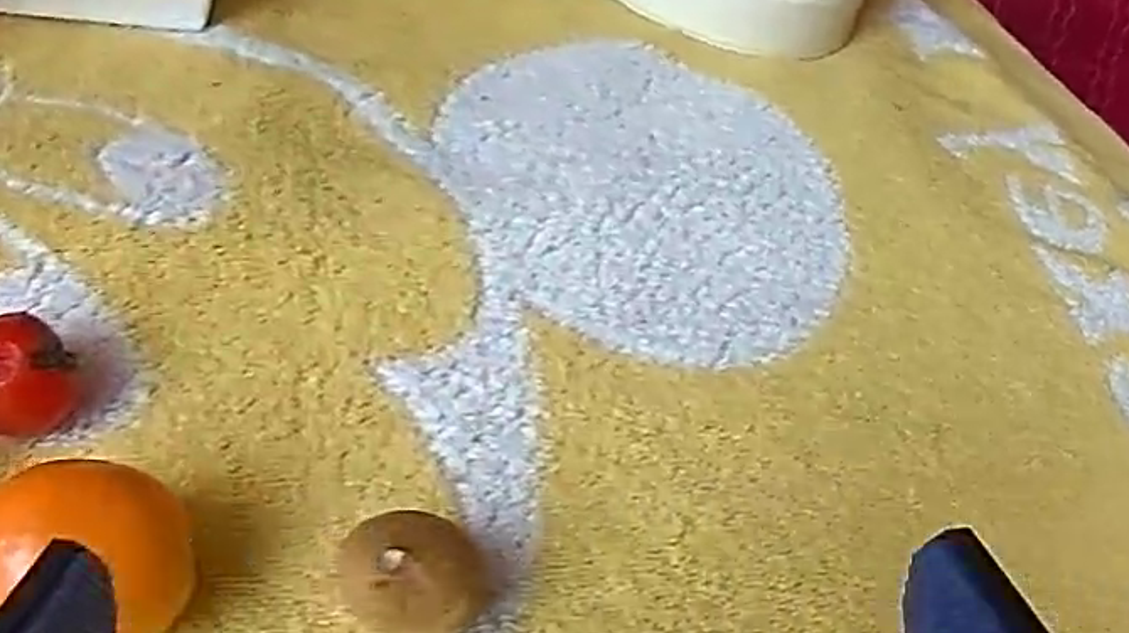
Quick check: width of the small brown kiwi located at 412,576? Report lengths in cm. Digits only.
2.7
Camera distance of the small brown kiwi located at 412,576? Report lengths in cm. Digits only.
18.0
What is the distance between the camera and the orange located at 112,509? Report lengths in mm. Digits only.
170
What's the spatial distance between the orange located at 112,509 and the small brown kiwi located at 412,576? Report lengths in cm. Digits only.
5.5
